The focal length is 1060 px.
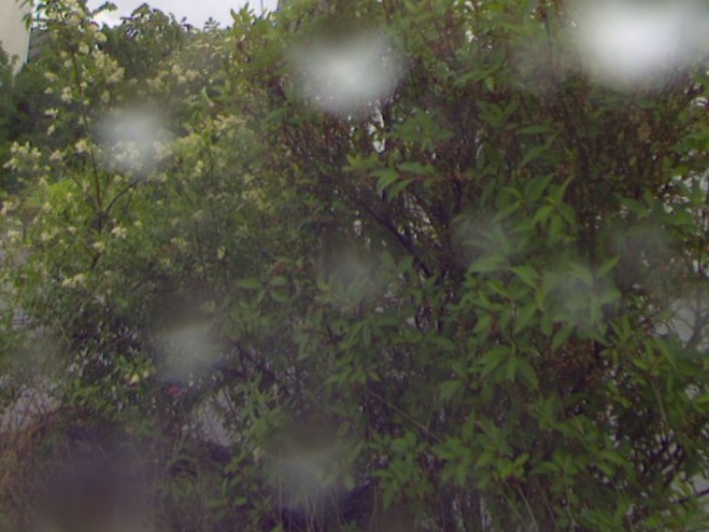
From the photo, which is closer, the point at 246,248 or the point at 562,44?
the point at 562,44

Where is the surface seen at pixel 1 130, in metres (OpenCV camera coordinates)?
(-8.44, -3.09, 24.46)

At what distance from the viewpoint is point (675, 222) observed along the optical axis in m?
2.06

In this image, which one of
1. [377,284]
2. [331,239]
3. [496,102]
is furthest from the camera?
[377,284]

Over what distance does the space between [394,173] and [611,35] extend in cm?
58

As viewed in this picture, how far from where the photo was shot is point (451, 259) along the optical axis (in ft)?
7.87

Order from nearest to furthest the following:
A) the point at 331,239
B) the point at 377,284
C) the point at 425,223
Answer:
the point at 425,223 → the point at 331,239 → the point at 377,284

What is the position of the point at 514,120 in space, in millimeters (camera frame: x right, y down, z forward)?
(321, -288, 2195)

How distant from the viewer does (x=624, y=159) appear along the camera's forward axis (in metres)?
2.16

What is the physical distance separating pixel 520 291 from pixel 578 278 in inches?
4.4

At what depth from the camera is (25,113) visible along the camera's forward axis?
2583 cm

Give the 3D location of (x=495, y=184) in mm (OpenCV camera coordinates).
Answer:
(285, -166, 2235)

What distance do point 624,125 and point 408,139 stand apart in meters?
0.43

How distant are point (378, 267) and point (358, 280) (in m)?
0.09

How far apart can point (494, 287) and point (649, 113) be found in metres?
0.59

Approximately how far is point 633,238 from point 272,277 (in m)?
1.00

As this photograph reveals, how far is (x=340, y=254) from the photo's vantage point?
2.65m

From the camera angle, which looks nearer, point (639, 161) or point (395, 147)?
point (639, 161)

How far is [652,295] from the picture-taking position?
232 centimetres

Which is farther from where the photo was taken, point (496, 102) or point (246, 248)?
point (246, 248)

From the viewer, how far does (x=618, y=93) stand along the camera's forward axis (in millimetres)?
2070

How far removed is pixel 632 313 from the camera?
6.91 feet

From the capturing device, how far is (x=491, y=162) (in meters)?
2.46
